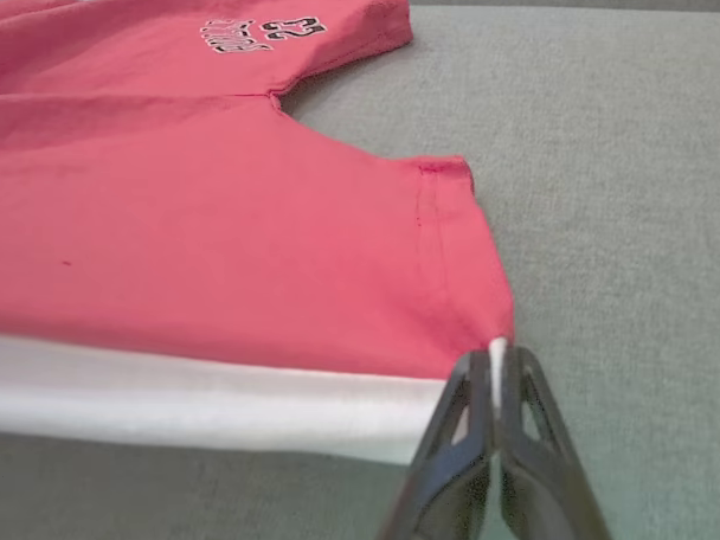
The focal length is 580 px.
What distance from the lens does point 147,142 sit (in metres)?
0.263

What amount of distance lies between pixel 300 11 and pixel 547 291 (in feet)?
0.724

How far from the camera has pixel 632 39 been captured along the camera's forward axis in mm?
295

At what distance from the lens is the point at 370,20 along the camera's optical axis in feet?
1.006

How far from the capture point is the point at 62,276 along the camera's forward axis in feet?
0.695

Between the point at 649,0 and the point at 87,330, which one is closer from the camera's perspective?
the point at 87,330

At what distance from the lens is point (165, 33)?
1.117ft

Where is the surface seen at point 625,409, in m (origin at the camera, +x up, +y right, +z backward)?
(-0.043, 0.081, -0.166)

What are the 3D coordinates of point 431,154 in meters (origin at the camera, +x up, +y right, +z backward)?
(0.049, 0.031, -0.253)

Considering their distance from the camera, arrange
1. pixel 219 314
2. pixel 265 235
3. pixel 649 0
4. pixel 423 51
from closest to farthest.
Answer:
1. pixel 219 314
2. pixel 265 235
3. pixel 423 51
4. pixel 649 0

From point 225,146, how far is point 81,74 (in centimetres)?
11.2

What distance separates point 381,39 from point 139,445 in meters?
0.222

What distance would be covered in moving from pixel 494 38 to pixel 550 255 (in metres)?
0.158

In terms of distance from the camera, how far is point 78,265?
0.214 meters

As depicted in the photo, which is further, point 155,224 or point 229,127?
point 229,127

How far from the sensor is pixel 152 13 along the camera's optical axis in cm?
35.3

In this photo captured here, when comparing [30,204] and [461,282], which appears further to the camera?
[30,204]

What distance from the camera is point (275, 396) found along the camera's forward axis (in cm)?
17.3

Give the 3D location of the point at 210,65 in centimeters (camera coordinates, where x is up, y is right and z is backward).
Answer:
(9.6, -6.8, -30.6)

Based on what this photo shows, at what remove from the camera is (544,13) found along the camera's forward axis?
0.329 meters

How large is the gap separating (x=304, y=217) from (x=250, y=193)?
0.027 m

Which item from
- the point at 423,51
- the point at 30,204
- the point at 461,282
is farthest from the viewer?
the point at 423,51
